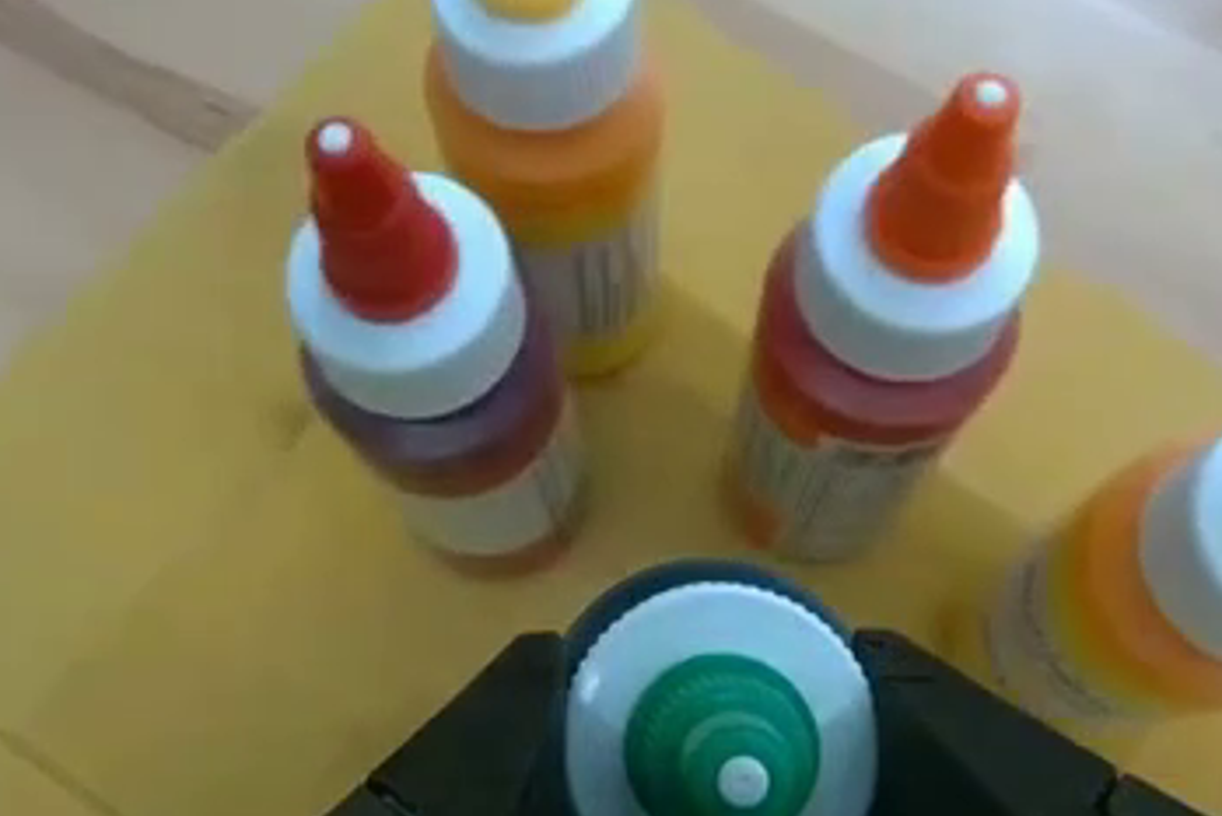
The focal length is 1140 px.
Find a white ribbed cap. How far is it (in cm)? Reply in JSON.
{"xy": [537, 71], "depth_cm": 14.4}
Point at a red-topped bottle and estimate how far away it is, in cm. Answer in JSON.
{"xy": [901, 264], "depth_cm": 12.9}
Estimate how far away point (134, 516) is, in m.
0.228
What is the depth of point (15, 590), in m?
0.224
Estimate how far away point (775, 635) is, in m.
0.097
